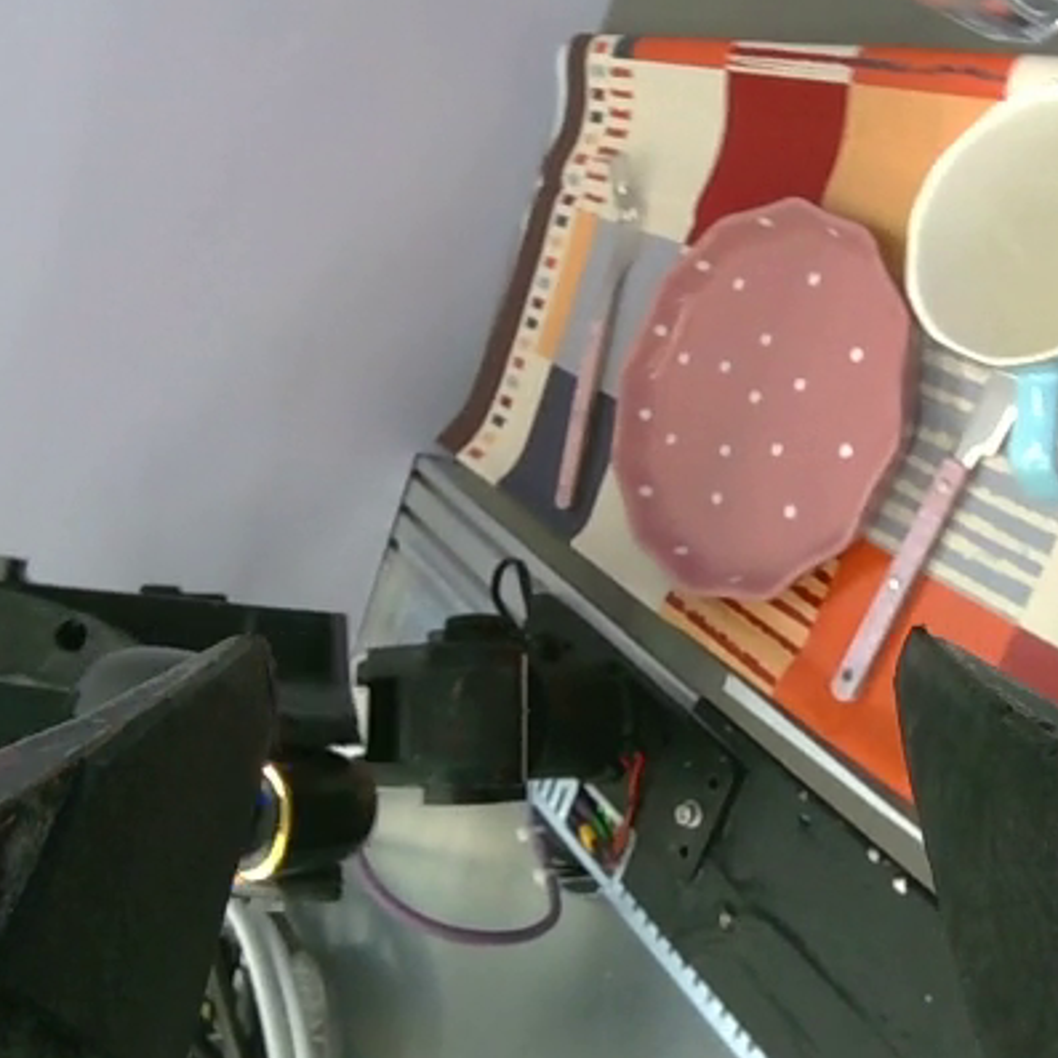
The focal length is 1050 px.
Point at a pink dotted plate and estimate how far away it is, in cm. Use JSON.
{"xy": [771, 395], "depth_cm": 51.3}
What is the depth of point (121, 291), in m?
0.644
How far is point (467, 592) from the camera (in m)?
0.725
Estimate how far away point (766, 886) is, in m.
0.486
